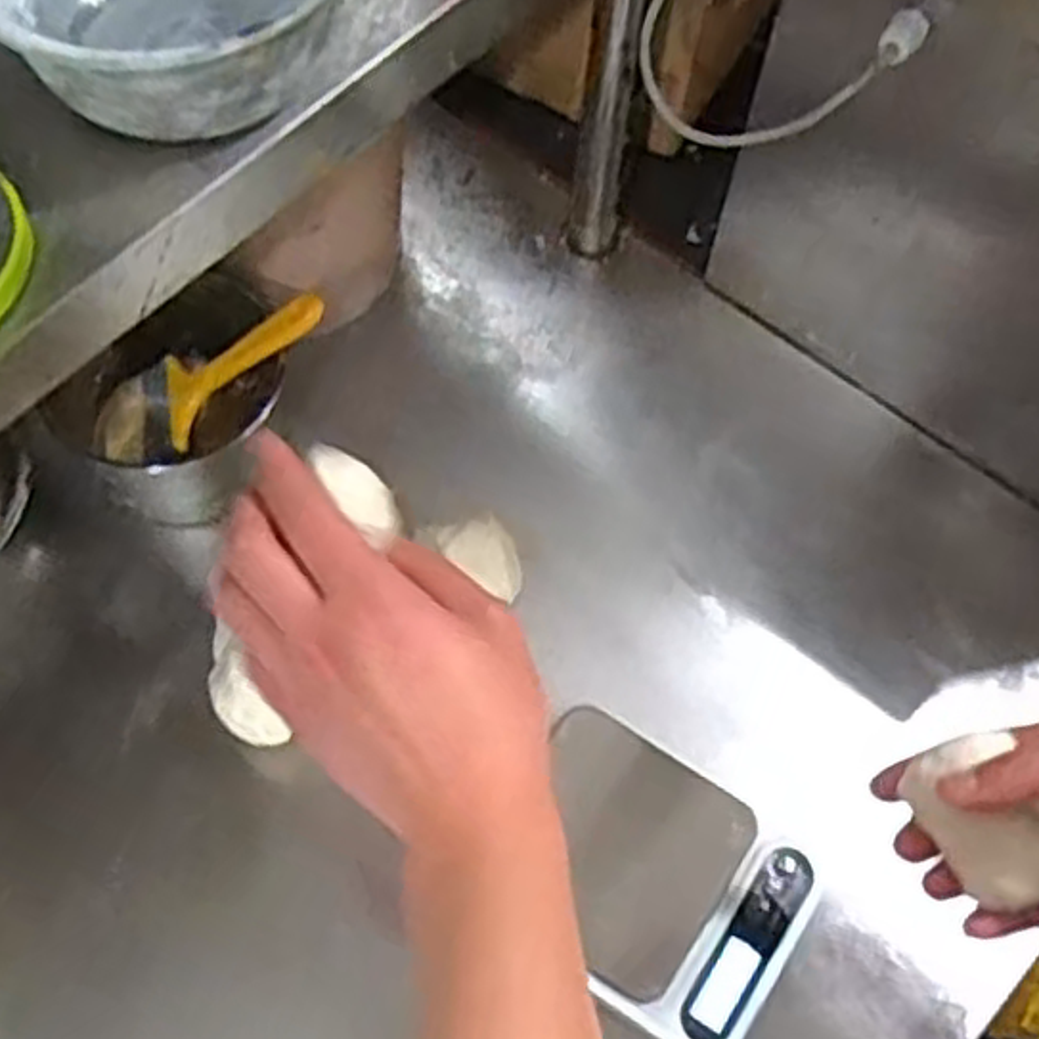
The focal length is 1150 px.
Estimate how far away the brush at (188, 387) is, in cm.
71.4
